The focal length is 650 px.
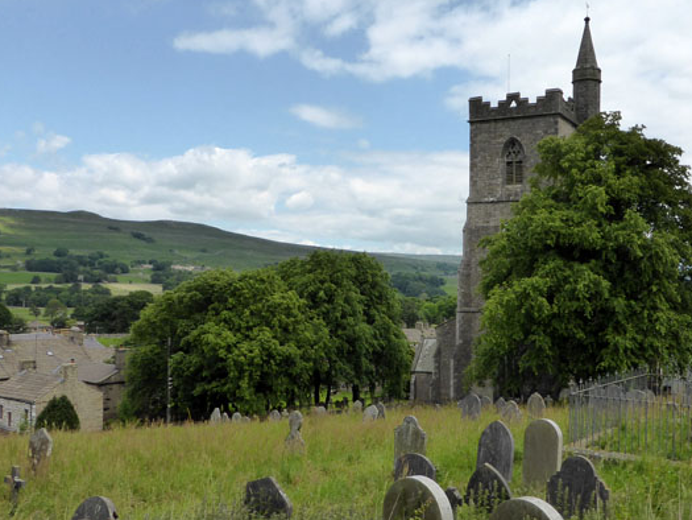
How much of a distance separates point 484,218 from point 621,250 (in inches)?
483

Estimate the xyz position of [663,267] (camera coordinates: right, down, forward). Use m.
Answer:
(9.77, 0.21, 19.06)

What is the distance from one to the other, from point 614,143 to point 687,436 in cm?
1355

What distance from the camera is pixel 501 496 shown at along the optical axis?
631 cm

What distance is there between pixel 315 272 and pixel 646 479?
28.5 meters

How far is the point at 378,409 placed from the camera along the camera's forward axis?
54.3ft

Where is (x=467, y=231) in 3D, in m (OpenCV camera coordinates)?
(6.04, -1.40, 31.65)

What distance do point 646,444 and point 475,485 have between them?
419cm

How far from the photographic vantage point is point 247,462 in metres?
10.7

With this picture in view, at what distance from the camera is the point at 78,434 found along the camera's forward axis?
13593 mm

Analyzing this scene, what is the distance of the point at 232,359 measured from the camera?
2857cm

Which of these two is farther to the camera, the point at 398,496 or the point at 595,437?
the point at 595,437

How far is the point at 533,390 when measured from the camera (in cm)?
2463

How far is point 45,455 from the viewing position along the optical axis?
10029mm

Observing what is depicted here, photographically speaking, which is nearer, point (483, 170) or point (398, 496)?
point (398, 496)

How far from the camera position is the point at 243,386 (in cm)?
2837

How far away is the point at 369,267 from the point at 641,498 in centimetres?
3059

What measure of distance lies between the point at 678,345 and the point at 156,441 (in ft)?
51.2

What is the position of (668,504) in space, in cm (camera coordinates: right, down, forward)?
(290, 220, 548)

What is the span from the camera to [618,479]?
8078mm

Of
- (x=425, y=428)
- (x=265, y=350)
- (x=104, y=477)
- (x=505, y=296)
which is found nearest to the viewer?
(x=104, y=477)

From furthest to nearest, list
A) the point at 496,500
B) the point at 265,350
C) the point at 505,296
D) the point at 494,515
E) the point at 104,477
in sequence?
the point at 265,350
the point at 505,296
the point at 104,477
the point at 496,500
the point at 494,515

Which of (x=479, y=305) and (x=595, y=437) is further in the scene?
(x=479, y=305)
